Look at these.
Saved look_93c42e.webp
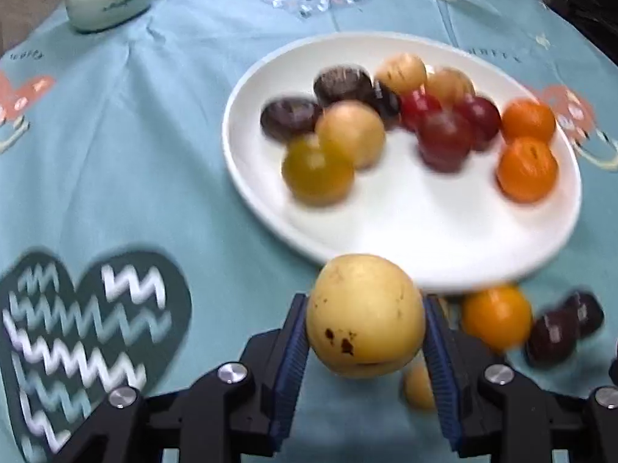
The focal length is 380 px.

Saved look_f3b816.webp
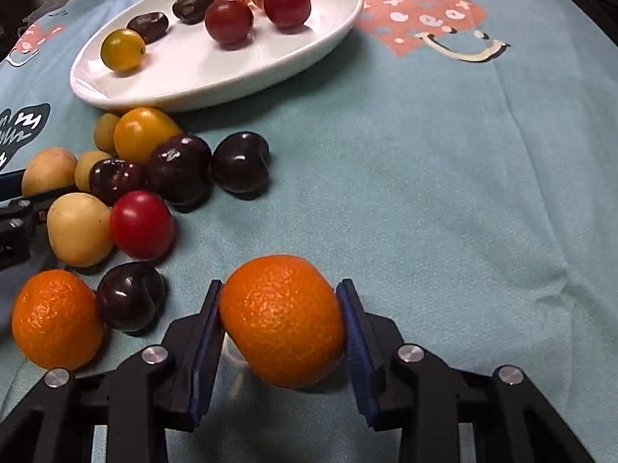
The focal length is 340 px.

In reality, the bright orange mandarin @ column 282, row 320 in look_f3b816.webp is 3.3 cm wide.
